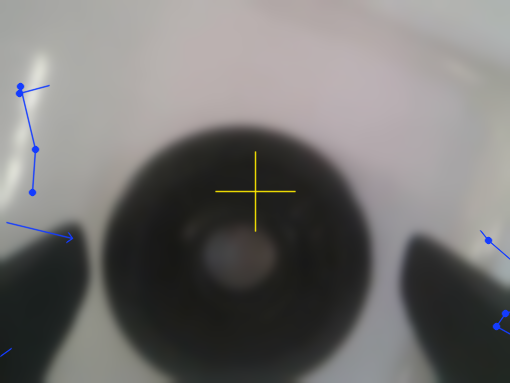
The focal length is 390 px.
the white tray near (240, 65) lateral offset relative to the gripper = left by 4 mm
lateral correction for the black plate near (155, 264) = left
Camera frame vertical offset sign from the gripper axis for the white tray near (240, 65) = up
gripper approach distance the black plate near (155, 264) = 19 mm
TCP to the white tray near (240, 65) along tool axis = 62 mm
